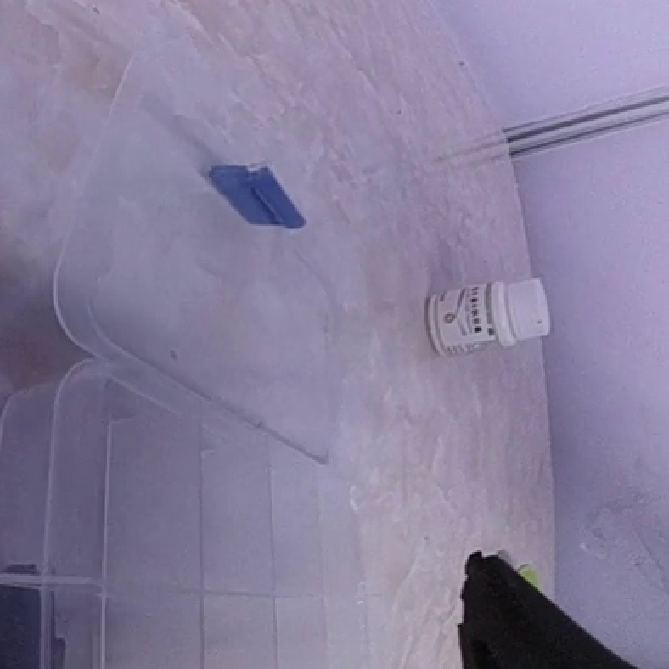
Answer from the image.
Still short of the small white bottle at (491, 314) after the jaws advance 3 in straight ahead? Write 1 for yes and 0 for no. 1
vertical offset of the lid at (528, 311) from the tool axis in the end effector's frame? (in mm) down: 36 mm
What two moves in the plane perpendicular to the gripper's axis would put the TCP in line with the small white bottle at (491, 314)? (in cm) right: 12 cm and down: 4 cm
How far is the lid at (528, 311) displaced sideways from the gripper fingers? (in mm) right: 135 mm
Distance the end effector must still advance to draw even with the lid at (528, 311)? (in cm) around 17 cm
